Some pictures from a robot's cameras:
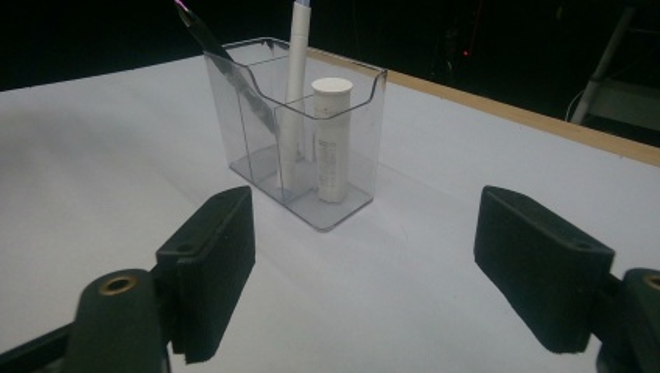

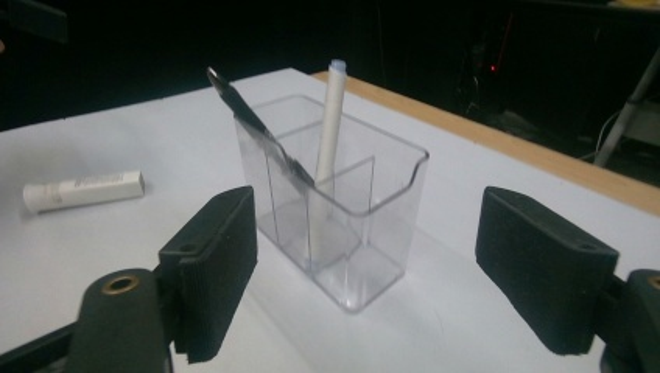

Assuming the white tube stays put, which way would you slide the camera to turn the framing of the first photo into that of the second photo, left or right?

right

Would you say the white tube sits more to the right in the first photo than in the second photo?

yes

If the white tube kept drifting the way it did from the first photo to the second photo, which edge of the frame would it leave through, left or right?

left

